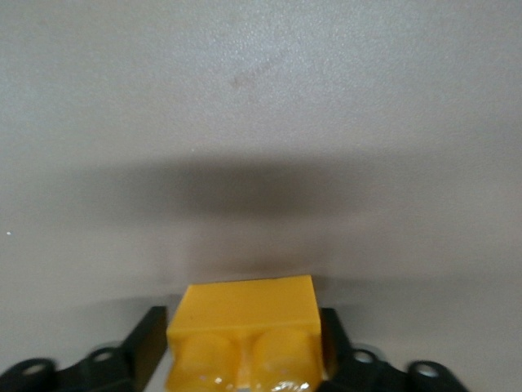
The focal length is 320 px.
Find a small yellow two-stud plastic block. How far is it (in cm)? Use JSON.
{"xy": [247, 334], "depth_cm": 12.7}
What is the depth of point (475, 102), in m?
0.135
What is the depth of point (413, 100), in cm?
13.6
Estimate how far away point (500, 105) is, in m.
0.135
